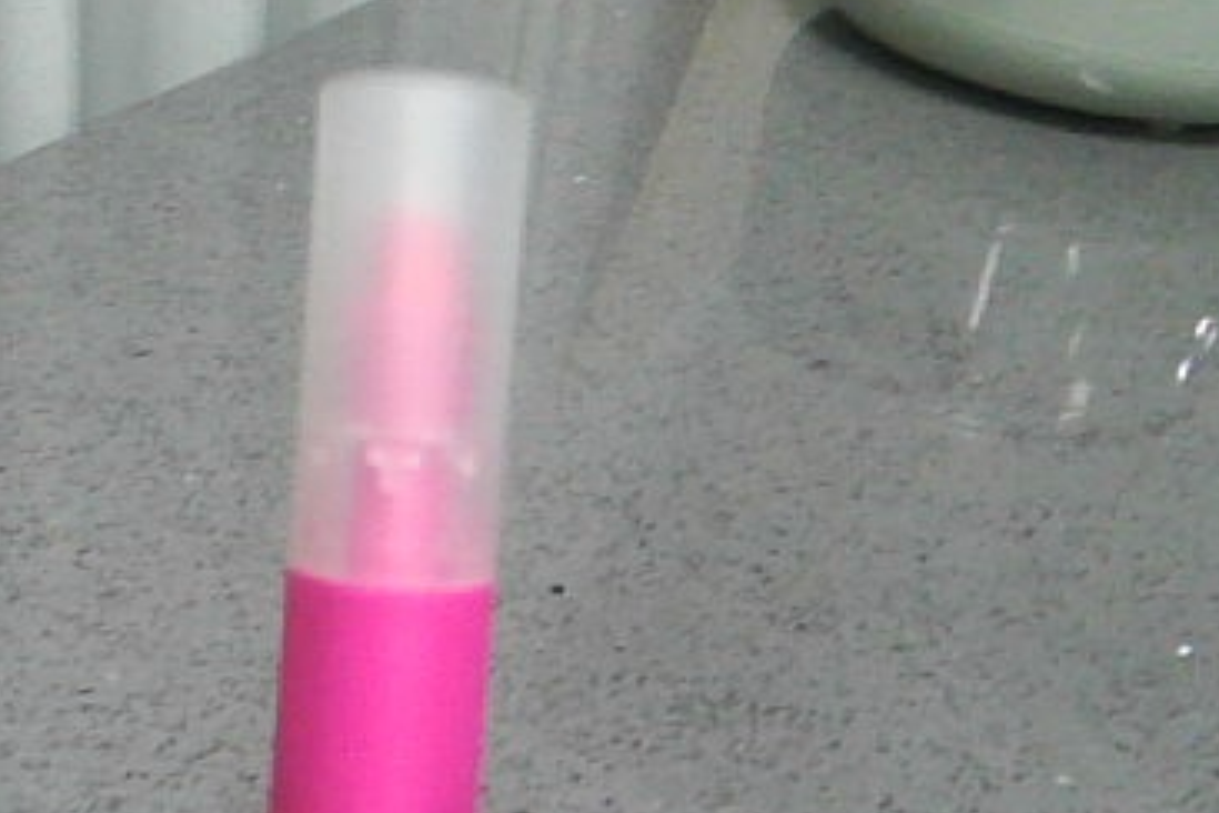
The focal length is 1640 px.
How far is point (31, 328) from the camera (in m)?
0.47
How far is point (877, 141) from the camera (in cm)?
65.4
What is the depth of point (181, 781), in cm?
33.2
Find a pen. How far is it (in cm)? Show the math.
Pixel: (421, 154)
Opposite edges: (278, 717), (484, 732)
Apparent size = √((484 − 278)² + (732 − 717)²) = 207 px
Physical size ≈ 1.3 cm
Distance from the camera = focal length × physical size ÷ apparent size = 1640 × 1.3 ÷ 207 = 10.3 cm
